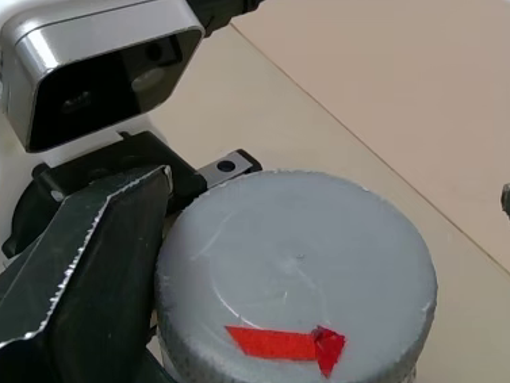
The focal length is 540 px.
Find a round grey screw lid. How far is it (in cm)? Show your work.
Position in the image: (295, 298)
Endpoints: (161, 249), (422, 349)
Apparent span = √((422 − 161)² + (349 − 249)²) = 280 px
Physical span ≈ 4.5 cm
Distance from the camera = focal length × physical span ÷ apparent span = 540 × 4.5 ÷ 280 = 8.7 cm
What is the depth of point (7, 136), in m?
0.14
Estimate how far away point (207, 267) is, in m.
0.09
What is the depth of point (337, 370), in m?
0.07
